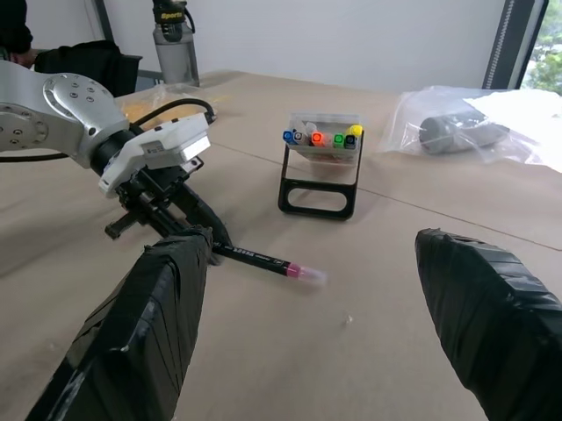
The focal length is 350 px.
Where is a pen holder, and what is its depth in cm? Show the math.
Position in the image: (327, 139)
Endpoints: (317, 217), (325, 114)
Span in the image = √((325 − 317)² + (217 − 114)²) = 103 px
Physical span ≈ 10.0 cm
Depth = focal length × physical span / span in the image = 350 × 10.0 / 103 = 34.0 cm
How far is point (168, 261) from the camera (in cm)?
7.4
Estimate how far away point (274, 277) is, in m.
0.274
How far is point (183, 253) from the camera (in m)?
0.082
